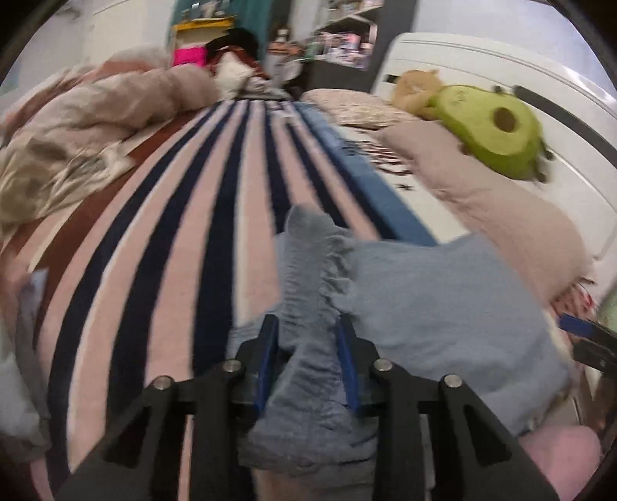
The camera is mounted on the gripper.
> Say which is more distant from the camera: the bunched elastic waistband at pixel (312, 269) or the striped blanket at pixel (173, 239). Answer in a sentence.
For the bunched elastic waistband at pixel (312, 269) versus the striped blanket at pixel (173, 239), the deeper object is the striped blanket.
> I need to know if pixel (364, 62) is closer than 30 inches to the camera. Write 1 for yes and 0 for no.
0
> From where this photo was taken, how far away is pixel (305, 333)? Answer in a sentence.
The distance from the camera to pixel (305, 333) comes out to 4.7 inches.
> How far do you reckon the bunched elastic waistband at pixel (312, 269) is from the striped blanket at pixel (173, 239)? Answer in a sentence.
In the real scene, the bunched elastic waistband at pixel (312, 269) and the striped blanket at pixel (173, 239) are separated by 6.3 inches, point to point.
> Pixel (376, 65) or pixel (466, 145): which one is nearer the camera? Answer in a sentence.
Looking at pixel (376, 65) and pixel (466, 145), the camera sits closer to pixel (466, 145).
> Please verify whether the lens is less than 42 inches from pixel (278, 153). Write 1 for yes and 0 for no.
1
